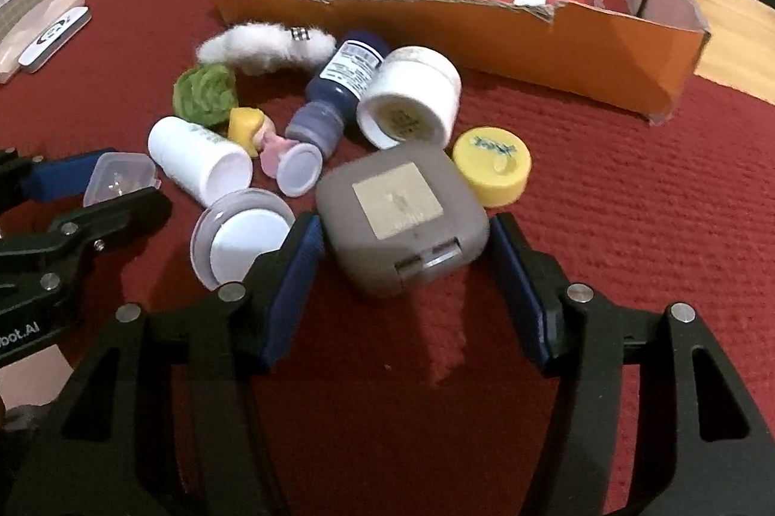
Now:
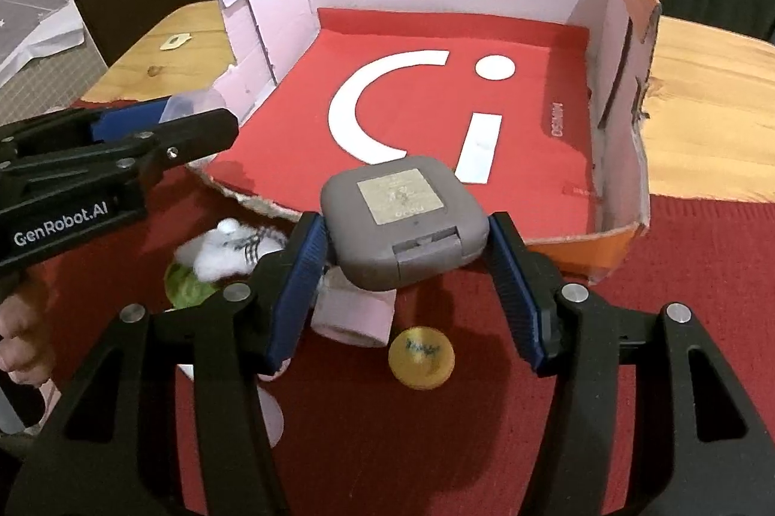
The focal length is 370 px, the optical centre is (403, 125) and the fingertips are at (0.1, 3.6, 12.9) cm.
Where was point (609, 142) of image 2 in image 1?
[652, 6]
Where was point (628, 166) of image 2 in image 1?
[677, 9]
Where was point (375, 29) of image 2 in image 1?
out of view
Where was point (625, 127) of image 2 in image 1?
out of view
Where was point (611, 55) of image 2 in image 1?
out of view
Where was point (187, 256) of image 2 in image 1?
[213, 49]
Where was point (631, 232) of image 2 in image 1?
[698, 39]
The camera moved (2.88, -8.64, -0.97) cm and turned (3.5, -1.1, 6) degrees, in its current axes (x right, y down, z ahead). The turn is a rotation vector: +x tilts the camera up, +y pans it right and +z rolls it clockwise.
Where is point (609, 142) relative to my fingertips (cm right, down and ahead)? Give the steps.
In image 1: (652, 6)
Lens distortion: too large to triangulate
Depth by eye ≈ 20.9 cm
Right of the camera ≈ 13.1 cm
Down from the camera ≈ 1.0 cm
From the fingertips = (right, down, depth) - fingertips = (13.1, 1.0, 20.9) - (0.1, 3.6, 12.9) = (13.0, -2.6, 8.0) cm
If I closed now, would that point be between the fingertips? no
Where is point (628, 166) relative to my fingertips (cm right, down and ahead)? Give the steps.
In image 1: (677, 9)
Lens distortion: too large to triangulate
Depth by eye ≈ 16.4 cm
Right of the camera ≈ 11.6 cm
Down from the camera ≈ 2.1 cm
From the fingertips = (right, down, depth) - fingertips = (11.6, 2.1, 16.4) - (0.1, 3.6, 12.9) = (11.5, -1.5, 3.5) cm
If I closed now, would that point be between the fingertips? no
